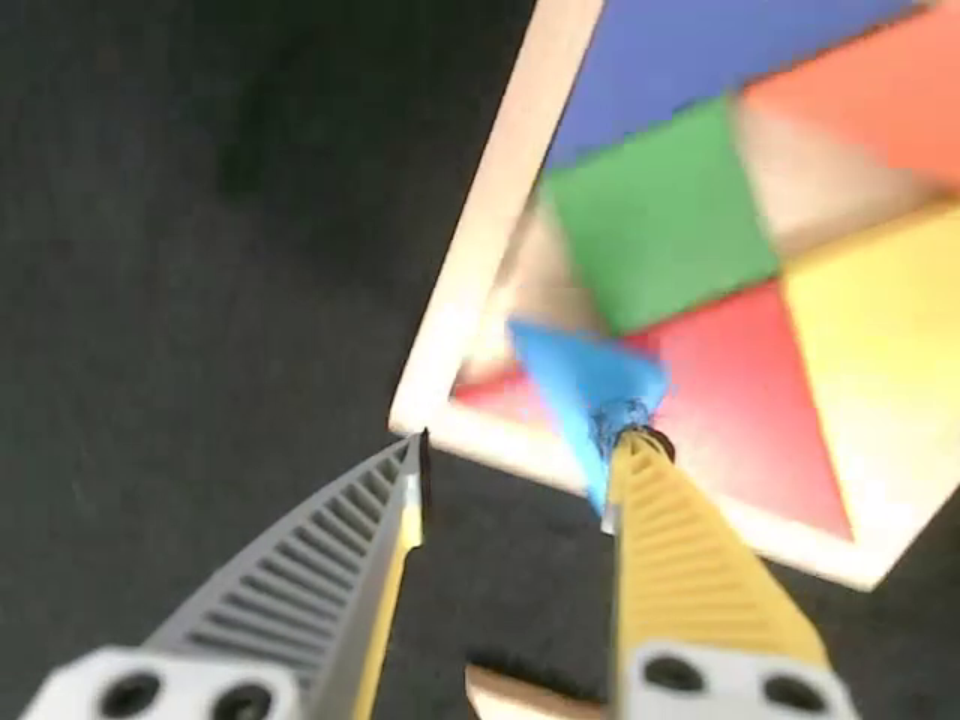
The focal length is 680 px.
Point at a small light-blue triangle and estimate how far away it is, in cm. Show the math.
Location: (578, 377)
Edge pixels: (552, 419), (662, 363)
Size in pixels = √((662 − 552)² + (419 − 363)²) = 123 px
True size ≈ 2.5 cm
Distance = focal length × true size ÷ size in pixels = 680 × 2.5 ÷ 123 = 13.8 cm
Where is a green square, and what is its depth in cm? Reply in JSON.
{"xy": [660, 218], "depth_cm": 12.6}
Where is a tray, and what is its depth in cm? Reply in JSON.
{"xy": [480, 255], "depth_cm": 12.9}
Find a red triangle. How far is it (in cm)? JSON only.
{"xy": [734, 396], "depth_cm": 14.0}
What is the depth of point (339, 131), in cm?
12.5
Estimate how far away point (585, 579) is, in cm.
16.4
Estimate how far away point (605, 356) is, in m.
0.135
